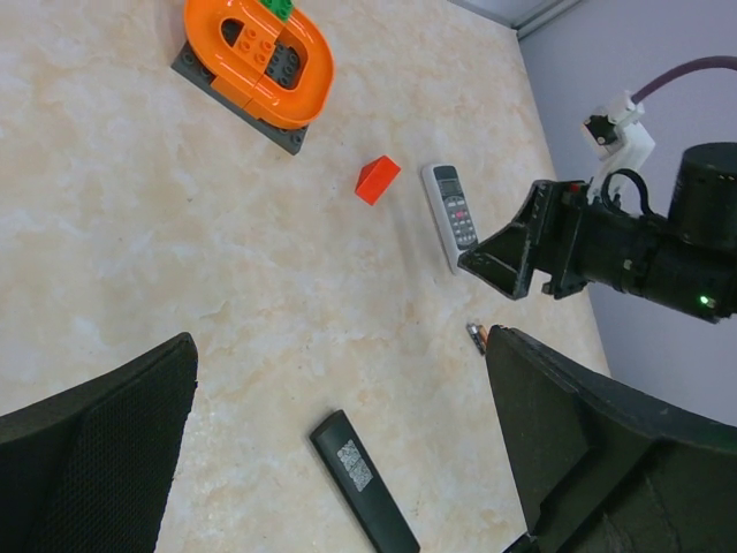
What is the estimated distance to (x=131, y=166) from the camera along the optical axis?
359 mm

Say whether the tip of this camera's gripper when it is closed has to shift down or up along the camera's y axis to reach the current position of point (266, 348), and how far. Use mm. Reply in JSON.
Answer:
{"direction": "down", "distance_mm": 39}

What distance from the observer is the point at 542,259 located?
1.375 ft

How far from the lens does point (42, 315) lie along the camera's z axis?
0.30m

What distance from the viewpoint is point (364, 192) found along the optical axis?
51.2 centimetres

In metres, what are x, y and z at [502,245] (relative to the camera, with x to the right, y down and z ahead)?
(0.117, -0.027, 0.442)

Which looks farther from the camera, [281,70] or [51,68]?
[281,70]

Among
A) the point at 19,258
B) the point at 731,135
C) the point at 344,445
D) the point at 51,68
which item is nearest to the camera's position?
the point at 19,258

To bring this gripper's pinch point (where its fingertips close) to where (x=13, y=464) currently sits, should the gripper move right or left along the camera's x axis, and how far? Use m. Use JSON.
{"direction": "left", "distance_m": 0.040}

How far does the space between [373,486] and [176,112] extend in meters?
0.35

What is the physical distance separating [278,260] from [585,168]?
0.62m

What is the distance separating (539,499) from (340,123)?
0.46m

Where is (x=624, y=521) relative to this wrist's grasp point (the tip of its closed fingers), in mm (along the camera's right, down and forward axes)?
(47, 20, -68)

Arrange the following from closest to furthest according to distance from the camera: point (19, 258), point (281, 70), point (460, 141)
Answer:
point (19, 258) < point (281, 70) < point (460, 141)

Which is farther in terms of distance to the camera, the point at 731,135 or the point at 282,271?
the point at 731,135

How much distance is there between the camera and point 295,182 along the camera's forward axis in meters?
0.46

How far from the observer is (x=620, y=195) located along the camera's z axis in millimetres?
408

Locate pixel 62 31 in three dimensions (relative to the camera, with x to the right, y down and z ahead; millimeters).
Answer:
(-220, -176, 346)

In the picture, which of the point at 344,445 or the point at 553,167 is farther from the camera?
the point at 553,167

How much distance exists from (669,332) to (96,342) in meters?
0.81

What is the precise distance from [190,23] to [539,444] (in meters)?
0.41

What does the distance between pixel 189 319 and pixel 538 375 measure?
0.985 ft

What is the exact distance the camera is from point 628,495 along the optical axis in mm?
80

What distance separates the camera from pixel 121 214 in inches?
13.63

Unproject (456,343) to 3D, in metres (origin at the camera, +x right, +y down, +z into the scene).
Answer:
(0.099, 0.076, 0.566)

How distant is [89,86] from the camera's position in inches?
13.78

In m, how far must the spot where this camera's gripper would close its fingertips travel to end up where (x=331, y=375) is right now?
0.30
